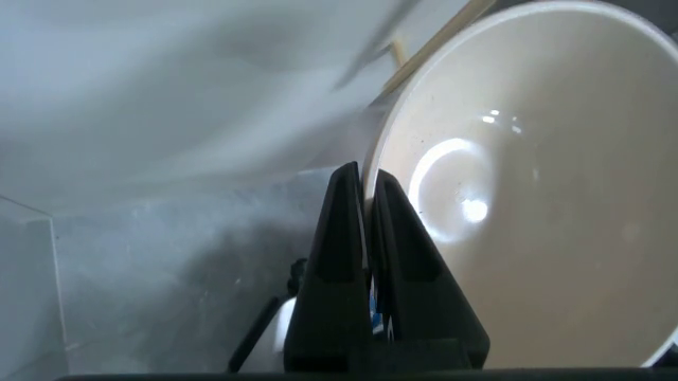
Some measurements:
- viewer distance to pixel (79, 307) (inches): 24
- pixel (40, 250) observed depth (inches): 23
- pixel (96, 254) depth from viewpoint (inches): 25
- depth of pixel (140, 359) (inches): 25
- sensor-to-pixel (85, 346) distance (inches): 24
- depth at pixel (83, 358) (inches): 24
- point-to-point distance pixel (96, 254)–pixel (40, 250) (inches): 3
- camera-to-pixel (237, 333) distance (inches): 29
